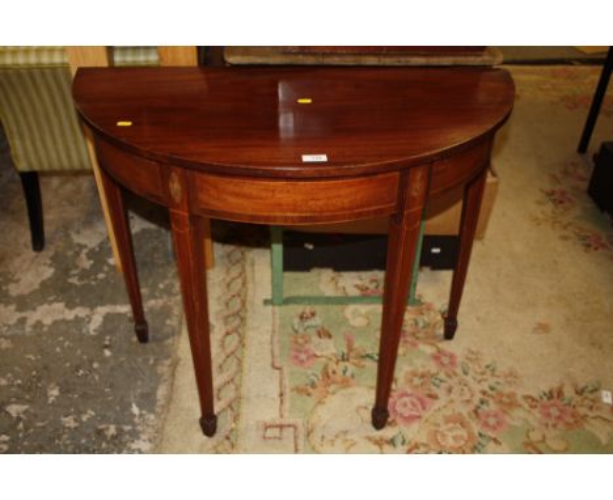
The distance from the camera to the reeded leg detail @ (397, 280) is 2.25 metres.
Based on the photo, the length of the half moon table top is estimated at 0.99 metres.
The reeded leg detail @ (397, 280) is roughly 0.06 metres across.
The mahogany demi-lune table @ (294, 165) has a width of 0.88 metres.
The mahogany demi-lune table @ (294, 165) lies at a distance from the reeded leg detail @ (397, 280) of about 0.44 metres.
